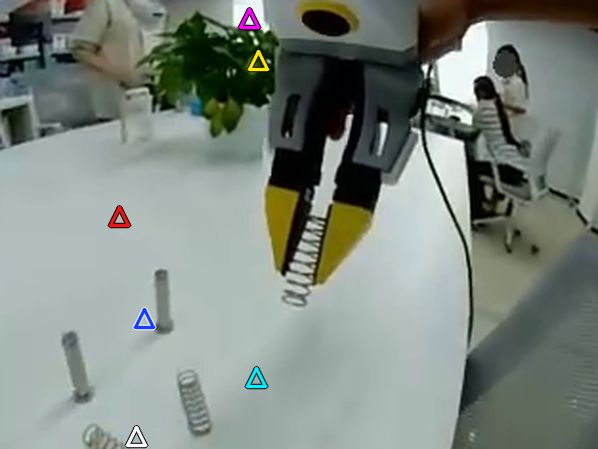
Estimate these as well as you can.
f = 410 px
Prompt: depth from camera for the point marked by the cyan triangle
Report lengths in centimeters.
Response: 30cm

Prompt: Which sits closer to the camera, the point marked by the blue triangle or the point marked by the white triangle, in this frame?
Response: the point marked by the white triangle

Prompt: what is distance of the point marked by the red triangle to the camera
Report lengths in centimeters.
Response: 55cm

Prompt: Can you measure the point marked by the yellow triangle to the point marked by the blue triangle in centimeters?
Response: 62cm

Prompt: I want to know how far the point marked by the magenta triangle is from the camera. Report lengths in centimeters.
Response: 558cm

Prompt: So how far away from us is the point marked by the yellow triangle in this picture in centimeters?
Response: 78cm

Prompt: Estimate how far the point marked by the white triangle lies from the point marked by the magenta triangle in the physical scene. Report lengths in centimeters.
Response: 630cm

